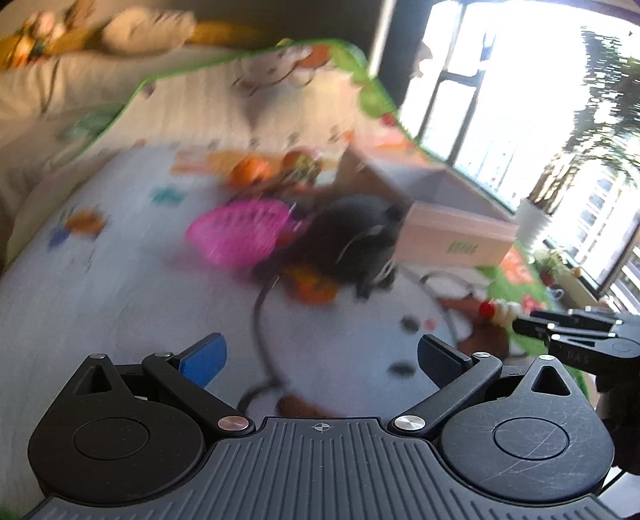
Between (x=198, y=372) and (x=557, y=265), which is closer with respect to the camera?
(x=198, y=372)

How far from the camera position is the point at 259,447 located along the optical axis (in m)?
0.052

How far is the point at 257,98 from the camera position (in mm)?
658

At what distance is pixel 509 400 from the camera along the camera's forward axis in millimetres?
61

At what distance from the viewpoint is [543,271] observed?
5.240 feet

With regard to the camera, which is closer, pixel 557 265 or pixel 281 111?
pixel 281 111

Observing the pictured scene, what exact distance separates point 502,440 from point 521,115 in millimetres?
2878

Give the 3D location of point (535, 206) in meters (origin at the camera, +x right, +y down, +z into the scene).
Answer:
(1.331, -0.361, 1.497)

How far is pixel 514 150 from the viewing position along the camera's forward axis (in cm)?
209.6

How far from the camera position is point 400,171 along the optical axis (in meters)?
0.461

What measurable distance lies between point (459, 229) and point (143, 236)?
319mm

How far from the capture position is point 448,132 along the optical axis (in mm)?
2800

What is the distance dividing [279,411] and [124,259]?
0.166 meters

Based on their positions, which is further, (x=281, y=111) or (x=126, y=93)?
(x=126, y=93)

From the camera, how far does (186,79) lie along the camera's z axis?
642 millimetres

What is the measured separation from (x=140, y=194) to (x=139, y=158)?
12.3 cm

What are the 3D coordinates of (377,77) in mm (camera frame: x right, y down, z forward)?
(247, -813, 1112)

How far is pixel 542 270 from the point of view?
5.300 feet

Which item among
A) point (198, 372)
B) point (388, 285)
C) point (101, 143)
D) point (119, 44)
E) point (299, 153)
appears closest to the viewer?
point (198, 372)

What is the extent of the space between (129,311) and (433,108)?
361.2 centimetres

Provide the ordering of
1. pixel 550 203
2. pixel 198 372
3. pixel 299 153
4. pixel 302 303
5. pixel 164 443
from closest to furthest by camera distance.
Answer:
pixel 164 443
pixel 198 372
pixel 302 303
pixel 299 153
pixel 550 203

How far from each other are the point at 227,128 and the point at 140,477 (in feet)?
2.540

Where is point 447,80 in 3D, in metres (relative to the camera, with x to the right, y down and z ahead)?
(1.402, -2.033, 2.654)
